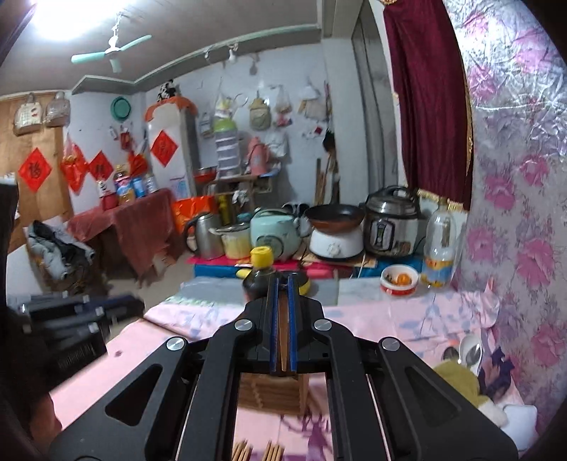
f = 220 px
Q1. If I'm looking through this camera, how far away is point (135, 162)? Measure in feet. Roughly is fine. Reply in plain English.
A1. Somewhere near 8 ft.

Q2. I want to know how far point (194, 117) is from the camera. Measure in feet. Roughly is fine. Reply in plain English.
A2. Depth: 7 ft.

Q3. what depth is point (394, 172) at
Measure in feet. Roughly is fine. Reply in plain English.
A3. 6 ft, roughly.

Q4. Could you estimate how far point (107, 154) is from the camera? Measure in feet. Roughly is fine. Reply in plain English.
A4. Looks like 6 ft.

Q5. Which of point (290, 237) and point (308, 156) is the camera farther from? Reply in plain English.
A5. Point (308, 156) is further away.

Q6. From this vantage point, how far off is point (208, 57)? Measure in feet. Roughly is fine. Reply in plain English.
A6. I'd estimate 6 ft.

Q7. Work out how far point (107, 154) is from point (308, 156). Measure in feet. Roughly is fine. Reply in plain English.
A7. Roughly 8 ft in a straight line.

